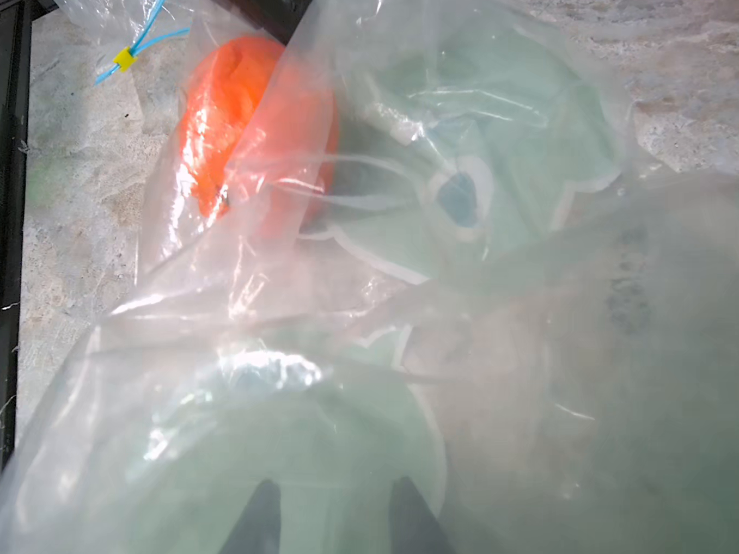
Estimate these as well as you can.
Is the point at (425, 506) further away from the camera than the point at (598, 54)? No.
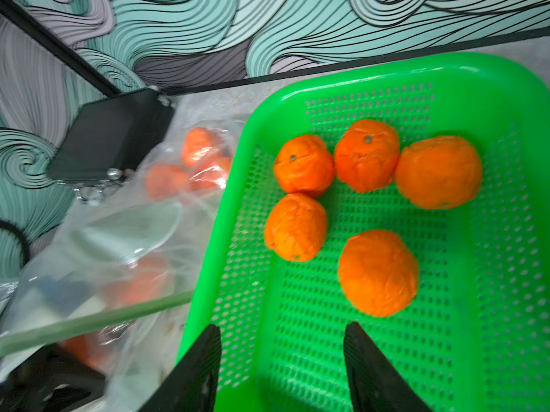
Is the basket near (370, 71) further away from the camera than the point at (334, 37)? No.
